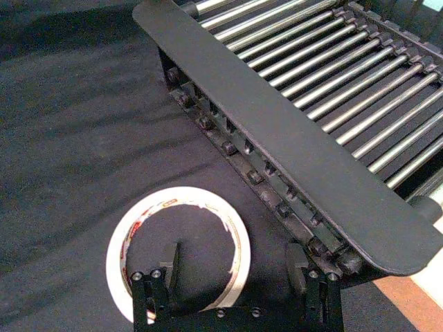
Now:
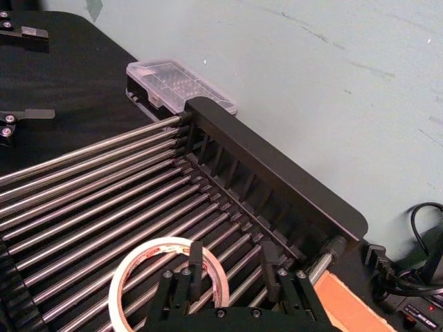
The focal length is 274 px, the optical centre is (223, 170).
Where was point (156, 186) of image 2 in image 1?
[319, 37]
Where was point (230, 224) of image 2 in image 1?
[407, 68]
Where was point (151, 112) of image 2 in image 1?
out of view
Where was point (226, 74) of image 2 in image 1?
out of view
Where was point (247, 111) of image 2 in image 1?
out of view
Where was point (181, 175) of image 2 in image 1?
[341, 26]
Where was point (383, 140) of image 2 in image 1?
out of view
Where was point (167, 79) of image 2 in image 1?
out of view
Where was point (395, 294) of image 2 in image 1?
out of view
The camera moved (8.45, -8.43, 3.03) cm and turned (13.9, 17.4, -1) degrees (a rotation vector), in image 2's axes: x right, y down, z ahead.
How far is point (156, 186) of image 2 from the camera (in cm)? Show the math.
Match in image 1: (319, 37)
Lens distortion: small
Without the rotation = (319, 37) rotated by (-13.9, -17.4, 1) degrees = (229, 118)
Shift in x = 229 - 156 = 73 px
Pixels from centre = 229 - 223 = 6 px
Depth = (focal length * move right - pixels from centre * move ahead) / shift = (274 * 8.45 - 6 * 3.03) / 73 = (2315.3 - 18.18) / 73 = 2297.12 / 73 = 31.5 cm
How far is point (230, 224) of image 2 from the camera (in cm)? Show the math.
Match in image 1: (407, 68)
Lens distortion: small
Without the rotation = (407, 68) rotated by (-13.9, -17.4, 1) degrees = (299, 149)
Shift in y = 149 - 224 = -75 px
Pixels from centre = 149 - 170 = -21 px
Depth = (focal length * move down - pixels from centre * move ahead) / shift = (274 * (-8.43) - (-21) * 3.03) / (-75) = (-2309.82 - (-63.63)) / (-75) = -2246.19 / (-75) = 29.9 cm
